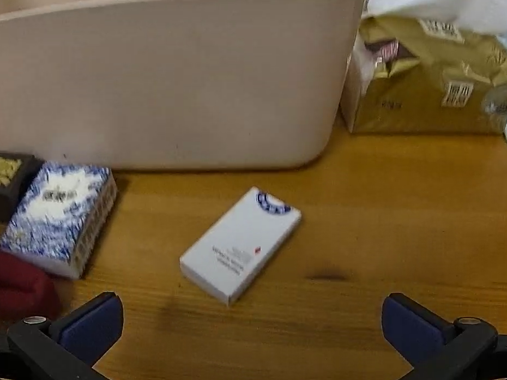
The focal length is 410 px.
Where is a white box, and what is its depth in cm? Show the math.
Location: (243, 242)
Edge pixels: (217, 221), (266, 264)
Apparent size = sqrt((266 - 217)^2 + (264 - 221)^2) = 65 px
True size ≈ 3.3 cm
Distance = focal length * true size / apparent size = 410 * 3.3 / 65 = 20.8 cm
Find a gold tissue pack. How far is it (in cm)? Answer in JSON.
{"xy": [436, 86], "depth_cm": 24.1}
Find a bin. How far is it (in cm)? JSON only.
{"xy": [131, 81], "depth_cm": 17.9}
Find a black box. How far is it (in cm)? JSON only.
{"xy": [1, 182], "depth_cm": 19.6}
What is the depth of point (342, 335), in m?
0.18
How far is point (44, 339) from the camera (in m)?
0.08
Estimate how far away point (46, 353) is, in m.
0.07
